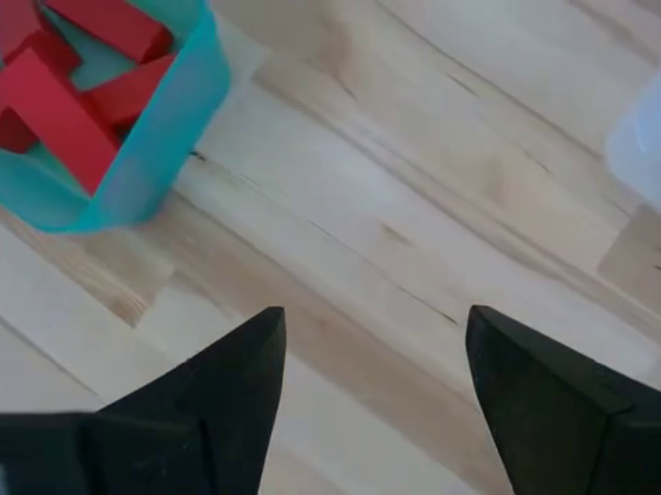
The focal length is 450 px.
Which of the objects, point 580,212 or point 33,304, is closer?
point 580,212

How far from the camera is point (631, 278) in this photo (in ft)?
0.750

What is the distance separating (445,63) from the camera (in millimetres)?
243

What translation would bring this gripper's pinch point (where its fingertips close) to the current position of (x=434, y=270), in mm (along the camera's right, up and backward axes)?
(44, 7, -131)

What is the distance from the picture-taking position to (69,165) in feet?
0.747

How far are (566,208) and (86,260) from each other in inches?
10.69

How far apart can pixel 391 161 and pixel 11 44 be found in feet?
0.715

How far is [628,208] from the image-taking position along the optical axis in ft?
0.755

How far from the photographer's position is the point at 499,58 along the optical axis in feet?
0.788

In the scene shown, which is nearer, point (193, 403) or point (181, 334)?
point (193, 403)

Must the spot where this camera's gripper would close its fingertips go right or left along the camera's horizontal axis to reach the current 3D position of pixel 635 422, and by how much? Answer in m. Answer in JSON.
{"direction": "right", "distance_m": 0.026}

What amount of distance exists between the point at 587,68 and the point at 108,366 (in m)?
0.315

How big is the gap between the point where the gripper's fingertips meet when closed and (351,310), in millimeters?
135

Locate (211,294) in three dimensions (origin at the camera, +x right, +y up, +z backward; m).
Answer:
(-0.067, -0.027, -0.252)

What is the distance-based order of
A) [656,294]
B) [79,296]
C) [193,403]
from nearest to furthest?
[193,403] < [656,294] < [79,296]

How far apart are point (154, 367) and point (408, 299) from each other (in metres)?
0.149

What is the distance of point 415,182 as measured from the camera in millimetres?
243

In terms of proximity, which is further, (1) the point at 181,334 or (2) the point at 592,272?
(1) the point at 181,334

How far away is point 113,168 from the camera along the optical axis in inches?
7.53

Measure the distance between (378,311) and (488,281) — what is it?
6.1 cm

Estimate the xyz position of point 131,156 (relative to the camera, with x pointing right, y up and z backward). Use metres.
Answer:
(-0.088, 0.041, -0.198)

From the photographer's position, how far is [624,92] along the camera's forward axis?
232mm

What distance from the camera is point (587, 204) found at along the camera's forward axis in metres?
0.232

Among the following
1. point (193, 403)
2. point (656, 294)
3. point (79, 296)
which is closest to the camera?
point (193, 403)

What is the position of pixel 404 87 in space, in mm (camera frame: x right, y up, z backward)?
(41, 89, -245)

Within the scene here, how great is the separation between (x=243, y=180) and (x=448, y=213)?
11.6cm

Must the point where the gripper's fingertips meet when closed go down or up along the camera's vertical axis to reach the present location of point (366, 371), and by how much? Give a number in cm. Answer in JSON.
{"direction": "down", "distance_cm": 4.9}
